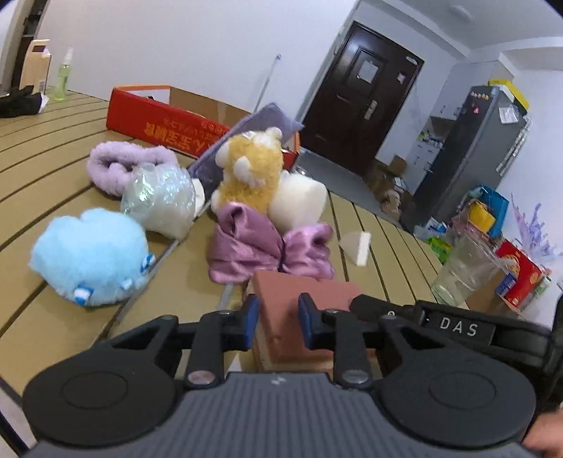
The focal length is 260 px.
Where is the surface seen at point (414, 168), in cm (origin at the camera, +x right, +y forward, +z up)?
(189.2, 324.5, 96.2)

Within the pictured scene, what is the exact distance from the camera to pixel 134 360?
2.38 inches

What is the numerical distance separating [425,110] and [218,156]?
415.2 cm

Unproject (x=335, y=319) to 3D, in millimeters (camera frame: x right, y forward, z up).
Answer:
(24, 105, -34)

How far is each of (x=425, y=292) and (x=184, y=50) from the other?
5.897 ft

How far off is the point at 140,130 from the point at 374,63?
12.700ft

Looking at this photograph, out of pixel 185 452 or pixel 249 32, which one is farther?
pixel 249 32

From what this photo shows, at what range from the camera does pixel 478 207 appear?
171.0 cm

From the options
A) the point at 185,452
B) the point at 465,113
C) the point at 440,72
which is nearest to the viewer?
the point at 185,452

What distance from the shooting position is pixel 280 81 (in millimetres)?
1374

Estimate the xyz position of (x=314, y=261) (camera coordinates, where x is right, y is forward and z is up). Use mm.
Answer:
(29, 211, -20)

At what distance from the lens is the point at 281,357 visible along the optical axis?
5.15 inches

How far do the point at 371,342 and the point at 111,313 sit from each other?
149mm

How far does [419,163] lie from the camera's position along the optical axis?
3148 mm

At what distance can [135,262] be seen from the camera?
0.468 feet

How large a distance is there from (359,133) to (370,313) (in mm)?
3905

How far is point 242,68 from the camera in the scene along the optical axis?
1.35 metres

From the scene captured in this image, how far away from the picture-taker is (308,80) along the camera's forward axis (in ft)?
4.46

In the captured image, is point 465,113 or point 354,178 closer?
point 465,113

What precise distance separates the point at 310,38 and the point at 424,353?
1678 millimetres

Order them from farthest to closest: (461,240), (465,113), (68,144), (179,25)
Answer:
(465,113) > (179,25) > (461,240) > (68,144)

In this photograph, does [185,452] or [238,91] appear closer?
[185,452]

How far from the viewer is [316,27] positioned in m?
1.18
